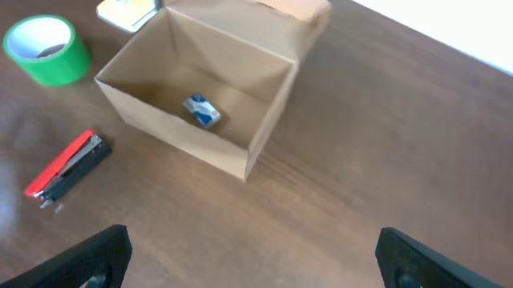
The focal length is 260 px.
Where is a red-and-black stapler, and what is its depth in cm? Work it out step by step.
Position in the image: (88, 150)
Edges: (56, 157), (77, 181)
Apparent size = √((77 - 56)² + (181 - 157)²) = 32 px
Actual size ≈ 3.8 cm
Depth = focal length · actual size / apparent size = 260 · 3.8 / 32 = 30.9 cm
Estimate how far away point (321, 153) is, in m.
0.38
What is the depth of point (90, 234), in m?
0.31
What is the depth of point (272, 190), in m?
0.35
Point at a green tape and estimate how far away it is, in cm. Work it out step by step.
Position in the image: (43, 44)
Edges: (26, 71), (72, 26)
Apparent size = √((72 - 26)² + (71 - 26)²) = 64 px
Actual size ≈ 9.0 cm
Depth = focal length · actual size / apparent size = 260 · 9.0 / 64 = 36.6 cm
